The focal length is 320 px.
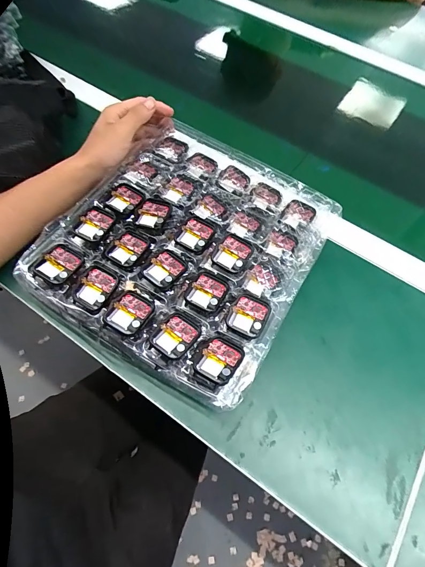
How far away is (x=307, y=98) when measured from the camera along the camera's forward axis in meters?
1.240

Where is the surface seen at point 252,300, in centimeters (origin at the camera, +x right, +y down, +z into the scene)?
(4.1, 1.8, 33.2)

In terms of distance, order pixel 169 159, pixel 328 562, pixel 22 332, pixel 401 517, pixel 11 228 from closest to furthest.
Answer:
pixel 401 517
pixel 11 228
pixel 169 159
pixel 328 562
pixel 22 332

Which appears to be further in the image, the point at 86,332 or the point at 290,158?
the point at 290,158

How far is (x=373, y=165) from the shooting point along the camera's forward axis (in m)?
1.145

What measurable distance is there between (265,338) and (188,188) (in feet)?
0.696

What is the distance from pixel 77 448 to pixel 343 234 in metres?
0.485

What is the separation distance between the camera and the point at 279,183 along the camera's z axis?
0.412 m

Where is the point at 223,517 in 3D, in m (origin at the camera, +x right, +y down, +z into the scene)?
(0.030, 0.647, 0.887)

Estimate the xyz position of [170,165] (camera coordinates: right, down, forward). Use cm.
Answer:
(-5.4, -15.0, 40.9)

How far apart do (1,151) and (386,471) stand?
55.4cm

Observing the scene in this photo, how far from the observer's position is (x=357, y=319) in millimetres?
379

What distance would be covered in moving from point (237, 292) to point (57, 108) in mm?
368

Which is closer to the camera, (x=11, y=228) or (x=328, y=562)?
(x=11, y=228)

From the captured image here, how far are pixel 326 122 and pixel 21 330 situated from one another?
136.5cm

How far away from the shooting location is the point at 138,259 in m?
0.342

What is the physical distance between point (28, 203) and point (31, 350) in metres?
0.844

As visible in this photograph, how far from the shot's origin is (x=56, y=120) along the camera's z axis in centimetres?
44.2

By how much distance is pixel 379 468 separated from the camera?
1.040 feet

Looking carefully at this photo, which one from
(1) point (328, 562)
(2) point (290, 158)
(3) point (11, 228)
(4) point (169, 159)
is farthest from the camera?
(1) point (328, 562)

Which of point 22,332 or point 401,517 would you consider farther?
point 22,332

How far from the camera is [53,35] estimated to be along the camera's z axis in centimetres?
62.8

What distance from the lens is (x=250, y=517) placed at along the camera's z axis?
0.886 m
